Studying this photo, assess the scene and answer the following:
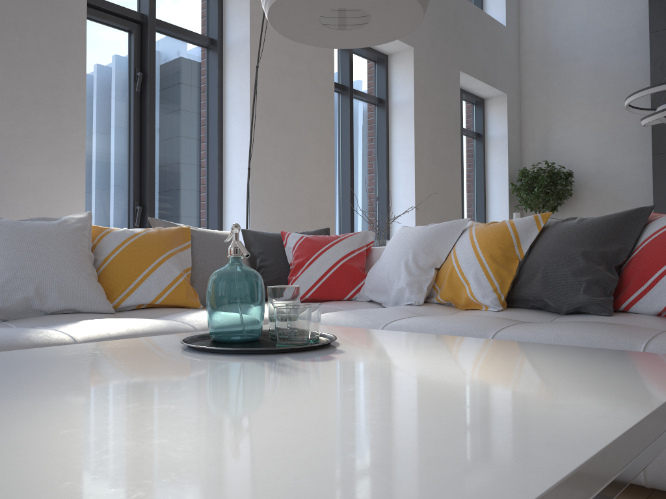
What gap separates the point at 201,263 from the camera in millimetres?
2764

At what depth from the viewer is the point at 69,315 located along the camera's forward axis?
2.16 meters

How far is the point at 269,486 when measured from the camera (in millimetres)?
429

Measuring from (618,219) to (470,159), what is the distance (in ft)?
20.1

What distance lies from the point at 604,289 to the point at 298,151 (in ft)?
10.7

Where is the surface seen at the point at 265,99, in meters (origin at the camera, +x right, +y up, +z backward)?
(-0.54, 1.21, -4.65)

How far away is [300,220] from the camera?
193 inches

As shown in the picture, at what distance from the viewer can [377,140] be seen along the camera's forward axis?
6.51 m

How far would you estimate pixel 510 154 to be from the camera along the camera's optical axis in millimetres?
8024

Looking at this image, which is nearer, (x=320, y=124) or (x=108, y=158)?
(x=108, y=158)

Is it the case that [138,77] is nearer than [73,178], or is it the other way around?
[73,178]

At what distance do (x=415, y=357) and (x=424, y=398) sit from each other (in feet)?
1.07

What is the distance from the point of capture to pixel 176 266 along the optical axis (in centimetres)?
255

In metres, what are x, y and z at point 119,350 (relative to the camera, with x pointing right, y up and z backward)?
(-0.42, -0.20, -1.15)

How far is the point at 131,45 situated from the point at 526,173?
17.6 feet

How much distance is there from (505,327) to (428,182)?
187 inches

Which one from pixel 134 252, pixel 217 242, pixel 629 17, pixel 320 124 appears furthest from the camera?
pixel 629 17

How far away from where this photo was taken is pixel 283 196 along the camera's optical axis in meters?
4.77

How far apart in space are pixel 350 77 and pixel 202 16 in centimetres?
177

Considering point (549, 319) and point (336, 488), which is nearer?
point (336, 488)

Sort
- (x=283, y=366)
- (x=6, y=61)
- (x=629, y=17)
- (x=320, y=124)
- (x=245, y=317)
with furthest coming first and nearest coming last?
1. (x=629, y=17)
2. (x=320, y=124)
3. (x=6, y=61)
4. (x=245, y=317)
5. (x=283, y=366)

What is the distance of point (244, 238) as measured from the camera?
3.33 meters

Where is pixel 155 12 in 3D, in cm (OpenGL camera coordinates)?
(-132, 177, -430)
